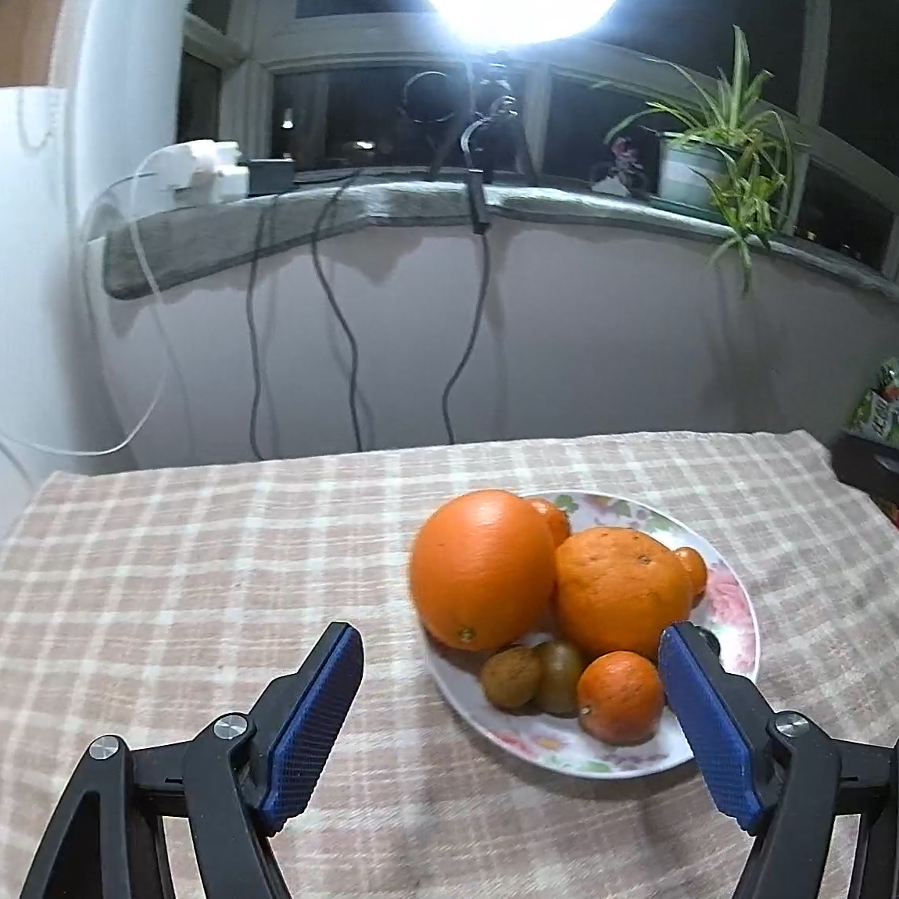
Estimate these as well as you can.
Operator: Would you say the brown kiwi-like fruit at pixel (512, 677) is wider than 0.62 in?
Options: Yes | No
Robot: Yes
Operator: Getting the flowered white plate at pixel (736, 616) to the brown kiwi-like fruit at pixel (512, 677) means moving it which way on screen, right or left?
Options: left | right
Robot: left
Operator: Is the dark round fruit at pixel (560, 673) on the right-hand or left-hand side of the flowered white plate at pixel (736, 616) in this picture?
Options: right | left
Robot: left
